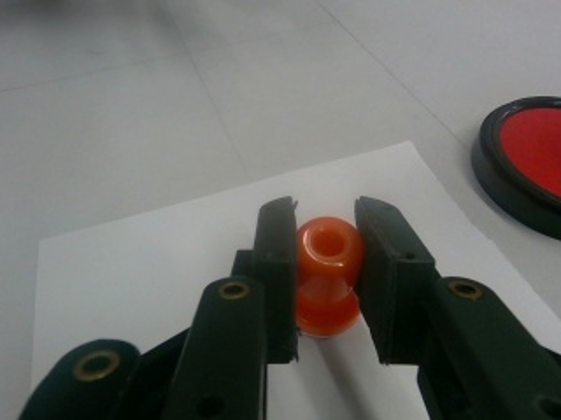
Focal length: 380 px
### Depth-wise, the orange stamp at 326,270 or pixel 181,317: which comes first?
the orange stamp at 326,270

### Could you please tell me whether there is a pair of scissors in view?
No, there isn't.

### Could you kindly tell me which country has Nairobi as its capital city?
Nairobi is the capital of Kenya.

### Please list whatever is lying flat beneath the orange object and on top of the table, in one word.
Paper

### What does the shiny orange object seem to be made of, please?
Glossy plastic

